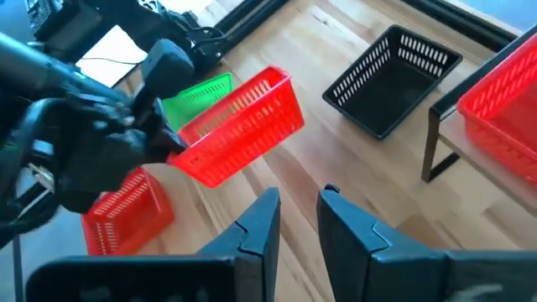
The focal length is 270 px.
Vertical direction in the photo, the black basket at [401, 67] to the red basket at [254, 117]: down.
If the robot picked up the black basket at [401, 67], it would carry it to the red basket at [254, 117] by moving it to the left in the frame.
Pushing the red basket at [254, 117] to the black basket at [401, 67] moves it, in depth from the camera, farther
